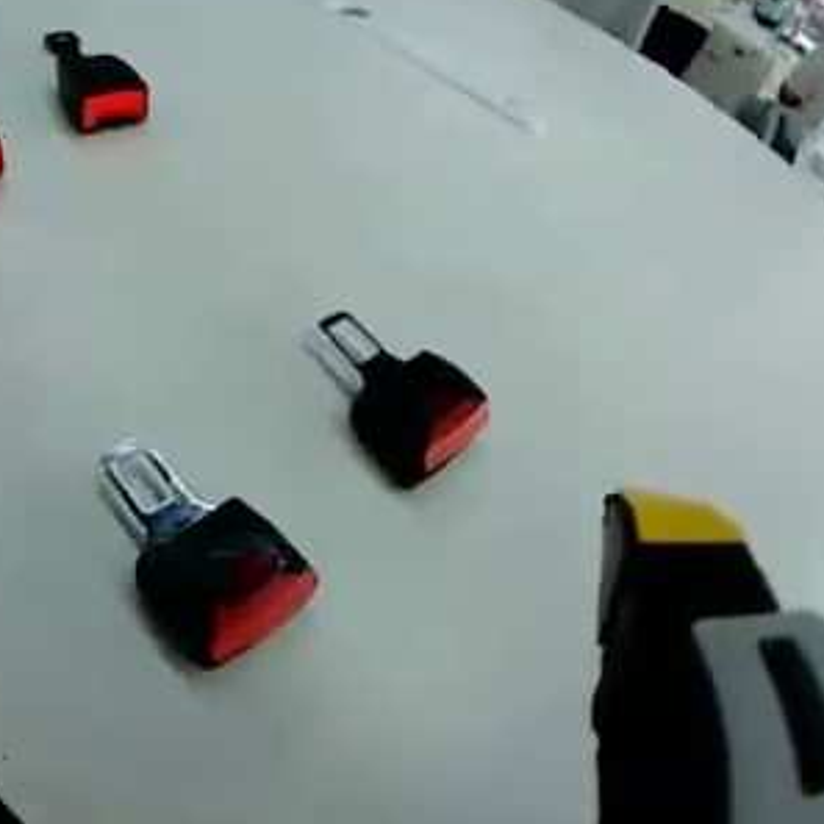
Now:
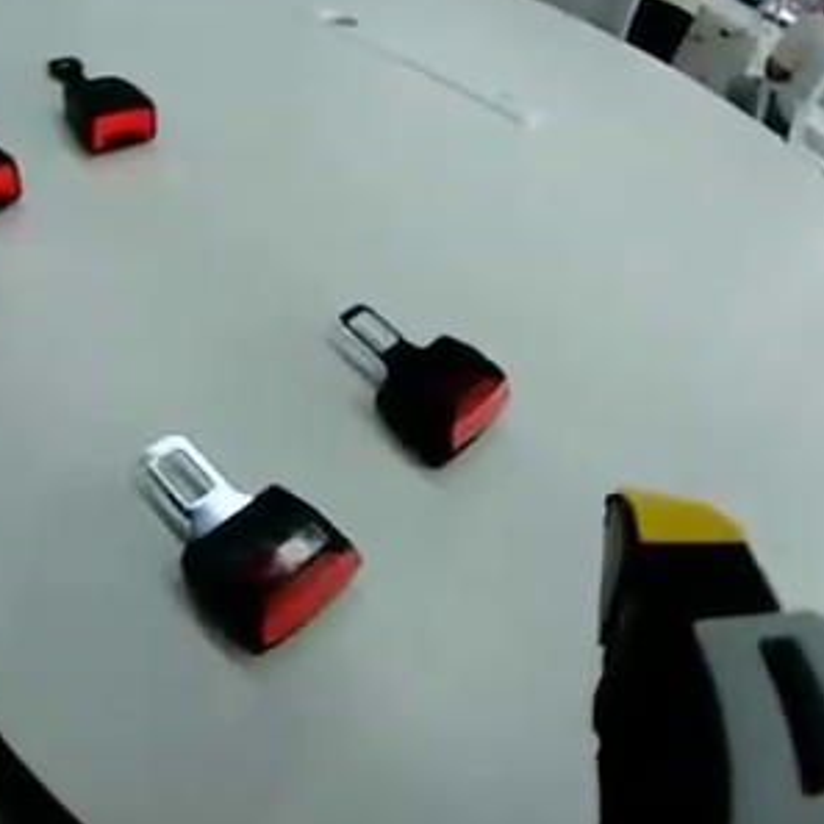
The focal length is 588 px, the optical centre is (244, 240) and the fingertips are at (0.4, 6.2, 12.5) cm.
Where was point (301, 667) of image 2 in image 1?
[253, 684]
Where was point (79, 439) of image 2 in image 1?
[45, 434]
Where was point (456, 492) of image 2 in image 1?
[428, 514]
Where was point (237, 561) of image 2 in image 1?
[192, 574]
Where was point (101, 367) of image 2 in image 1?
[72, 360]
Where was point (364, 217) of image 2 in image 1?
[354, 219]
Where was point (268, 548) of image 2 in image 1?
[224, 563]
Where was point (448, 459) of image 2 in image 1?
[420, 480]
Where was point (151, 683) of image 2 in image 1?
[102, 691]
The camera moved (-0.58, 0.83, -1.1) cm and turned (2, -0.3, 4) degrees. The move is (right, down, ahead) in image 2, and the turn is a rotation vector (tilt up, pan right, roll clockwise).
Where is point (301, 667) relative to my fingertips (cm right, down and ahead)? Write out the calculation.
Same point in image 1: (253, 684)
Lens distortion: too large to triangulate
Estimated depth ≈ 16.7 cm
Right of the camera ≈ 2.0 cm
Down from the camera ≈ 15.1 cm
Offset = (right, down, depth) - fingertips = (2.0, 15.1, 16.7) - (0.4, 6.2, 12.5) = (1.6, 8.9, 4.2) cm
If I closed now, would that point be between the fingertips? no
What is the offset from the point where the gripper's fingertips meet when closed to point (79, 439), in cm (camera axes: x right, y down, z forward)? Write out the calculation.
Same point in image 1: (45, 434)
Lens distortion: too large to triangulate
Estimated depth ≈ 22.9 cm
Right of the camera ≈ -6.9 cm
Down from the camera ≈ 8.4 cm
Offset = (right, down, depth) - fingertips = (-6.9, 8.4, 22.9) - (0.4, 6.2, 12.5) = (-7.3, 2.2, 10.4) cm
If I closed now, would that point be between the fingertips? no
